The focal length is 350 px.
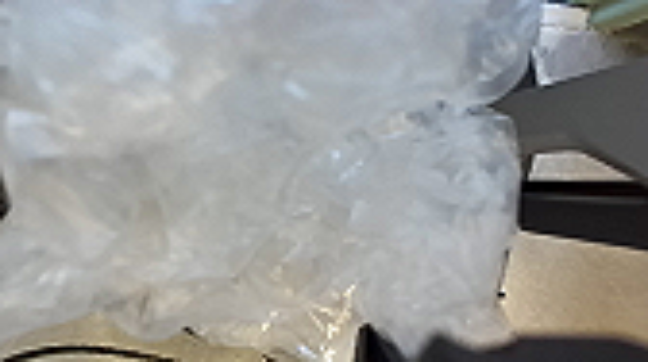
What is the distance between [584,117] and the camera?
211 mm

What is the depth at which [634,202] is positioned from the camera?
208mm

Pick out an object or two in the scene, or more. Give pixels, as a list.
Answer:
- trash bag (244,194)
